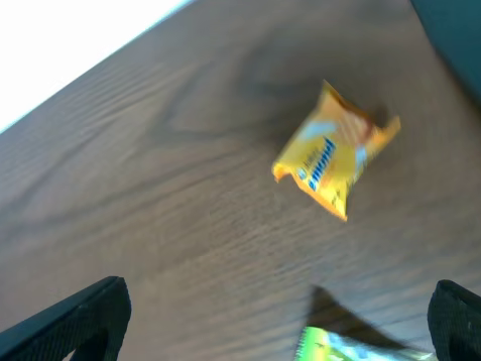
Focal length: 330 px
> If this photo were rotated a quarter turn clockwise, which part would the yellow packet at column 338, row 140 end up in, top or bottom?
bottom
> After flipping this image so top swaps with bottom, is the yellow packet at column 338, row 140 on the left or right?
right
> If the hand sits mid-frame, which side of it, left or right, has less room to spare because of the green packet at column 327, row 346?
right
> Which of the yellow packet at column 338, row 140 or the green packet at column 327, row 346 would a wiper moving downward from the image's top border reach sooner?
the yellow packet
